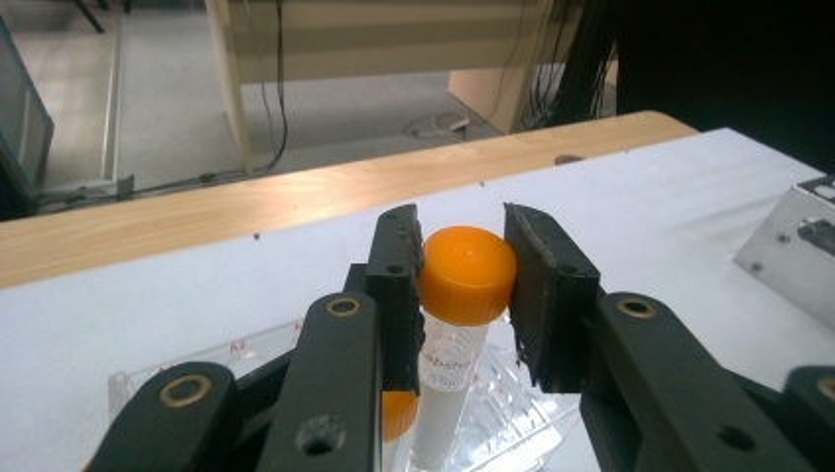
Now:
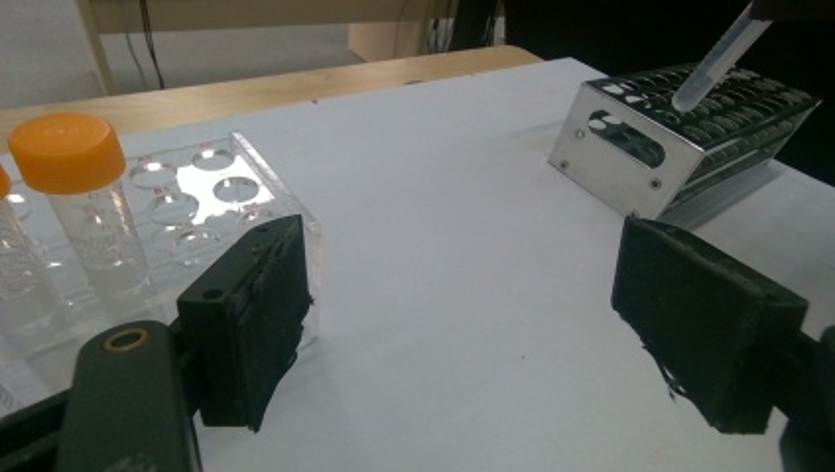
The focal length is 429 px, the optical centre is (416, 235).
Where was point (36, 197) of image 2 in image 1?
hidden
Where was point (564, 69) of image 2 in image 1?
[723, 144]
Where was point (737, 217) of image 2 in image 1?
out of view
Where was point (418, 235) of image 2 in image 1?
hidden
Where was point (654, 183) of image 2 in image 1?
out of view
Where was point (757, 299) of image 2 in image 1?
on the gripper
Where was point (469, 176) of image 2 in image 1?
[652, 275]
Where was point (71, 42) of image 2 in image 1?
[210, 86]
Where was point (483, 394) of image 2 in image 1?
out of view
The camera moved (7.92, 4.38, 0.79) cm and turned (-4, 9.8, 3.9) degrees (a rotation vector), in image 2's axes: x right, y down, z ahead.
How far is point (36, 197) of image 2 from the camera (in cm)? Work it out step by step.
Same point in image 1: hidden, so can't triangulate
Depth: about 15.3 cm
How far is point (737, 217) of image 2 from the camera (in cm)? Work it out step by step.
Same point in image 1: out of view, so can't triangulate
Depth: about 36.1 cm
